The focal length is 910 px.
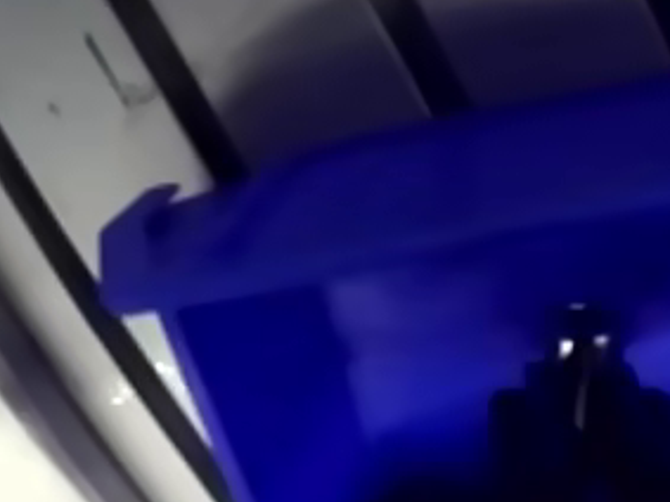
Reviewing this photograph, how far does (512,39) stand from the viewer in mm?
177

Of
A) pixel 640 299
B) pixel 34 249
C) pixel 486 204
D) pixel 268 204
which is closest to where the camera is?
pixel 486 204

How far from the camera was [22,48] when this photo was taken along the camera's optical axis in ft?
0.651

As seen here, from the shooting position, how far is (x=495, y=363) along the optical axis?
202 millimetres

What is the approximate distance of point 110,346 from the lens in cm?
22.5

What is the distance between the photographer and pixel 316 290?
201mm

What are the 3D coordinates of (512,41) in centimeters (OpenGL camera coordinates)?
(3.5, 4.2, -17.7)

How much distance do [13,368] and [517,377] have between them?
5.02 inches

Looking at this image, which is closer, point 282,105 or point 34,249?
point 282,105

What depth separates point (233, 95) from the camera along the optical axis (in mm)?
193

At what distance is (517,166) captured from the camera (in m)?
0.135

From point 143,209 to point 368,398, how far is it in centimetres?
7.5

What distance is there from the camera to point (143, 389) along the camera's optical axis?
22.9 centimetres

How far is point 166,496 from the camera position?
9.45 inches

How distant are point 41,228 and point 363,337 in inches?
3.35

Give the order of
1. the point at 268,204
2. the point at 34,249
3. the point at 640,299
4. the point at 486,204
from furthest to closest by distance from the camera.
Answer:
the point at 34,249 > the point at 640,299 > the point at 268,204 > the point at 486,204

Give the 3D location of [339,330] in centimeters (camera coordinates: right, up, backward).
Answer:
(0.1, -1.8, -20.6)

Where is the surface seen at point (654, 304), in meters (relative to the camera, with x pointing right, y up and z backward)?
(0.069, -0.011, -0.189)

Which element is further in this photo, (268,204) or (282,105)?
(282,105)

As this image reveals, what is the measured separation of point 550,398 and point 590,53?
0.070m

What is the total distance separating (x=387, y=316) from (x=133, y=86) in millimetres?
76

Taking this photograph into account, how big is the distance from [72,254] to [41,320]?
0.79 inches

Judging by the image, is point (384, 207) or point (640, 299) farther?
point (640, 299)
